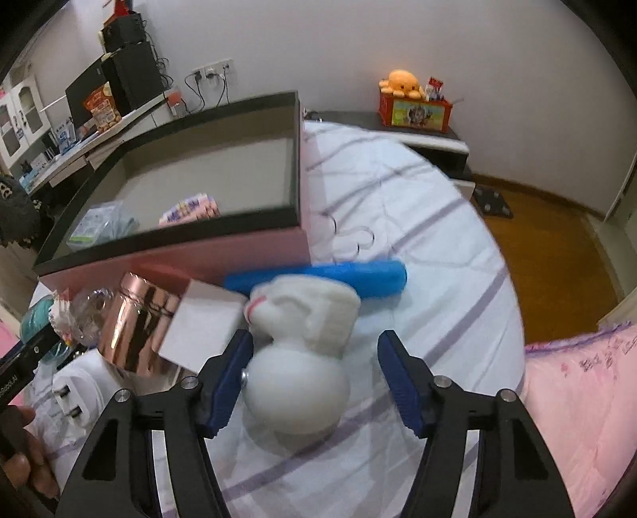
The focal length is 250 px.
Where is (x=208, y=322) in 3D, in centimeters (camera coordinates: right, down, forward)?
(-5.6, 2.6, 12.0)

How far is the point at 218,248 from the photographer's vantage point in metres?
0.121

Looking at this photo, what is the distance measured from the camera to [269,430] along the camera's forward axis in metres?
0.103

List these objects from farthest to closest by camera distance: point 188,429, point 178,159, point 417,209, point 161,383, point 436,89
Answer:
1. point 436,89
2. point 178,159
3. point 417,209
4. point 161,383
5. point 188,429

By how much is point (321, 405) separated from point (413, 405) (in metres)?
0.034

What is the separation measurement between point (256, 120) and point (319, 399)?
31.0 cm

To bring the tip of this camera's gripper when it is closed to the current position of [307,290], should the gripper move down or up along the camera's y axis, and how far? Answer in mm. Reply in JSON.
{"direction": "up", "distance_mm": 30}

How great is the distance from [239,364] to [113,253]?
0.379 ft

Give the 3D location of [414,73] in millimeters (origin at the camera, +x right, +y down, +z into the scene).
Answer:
(512, -1018, 863)

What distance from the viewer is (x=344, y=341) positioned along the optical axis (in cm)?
9.7

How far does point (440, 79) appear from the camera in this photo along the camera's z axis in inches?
33.55

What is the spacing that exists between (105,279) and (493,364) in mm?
276

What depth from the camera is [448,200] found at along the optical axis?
0.185m

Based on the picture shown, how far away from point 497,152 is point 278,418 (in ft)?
5.856

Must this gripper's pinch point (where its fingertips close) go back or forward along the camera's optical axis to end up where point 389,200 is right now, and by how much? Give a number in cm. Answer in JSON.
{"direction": "forward", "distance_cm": 5.6}

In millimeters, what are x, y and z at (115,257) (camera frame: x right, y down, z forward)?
(-130, -11, 122)

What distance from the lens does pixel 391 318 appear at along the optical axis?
0.433 ft

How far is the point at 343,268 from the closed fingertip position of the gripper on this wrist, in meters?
0.042

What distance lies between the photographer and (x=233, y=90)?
1002 mm

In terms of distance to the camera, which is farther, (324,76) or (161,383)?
(324,76)

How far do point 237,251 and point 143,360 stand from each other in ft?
0.270

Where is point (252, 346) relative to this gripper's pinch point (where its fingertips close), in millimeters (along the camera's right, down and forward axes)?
(-30, -3, -21)

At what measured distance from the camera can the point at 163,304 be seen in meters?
0.119

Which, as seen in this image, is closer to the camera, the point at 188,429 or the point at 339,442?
the point at 188,429

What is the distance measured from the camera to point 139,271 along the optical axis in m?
0.132

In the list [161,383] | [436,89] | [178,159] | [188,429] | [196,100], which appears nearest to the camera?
[188,429]

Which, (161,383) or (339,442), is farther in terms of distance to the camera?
(161,383)
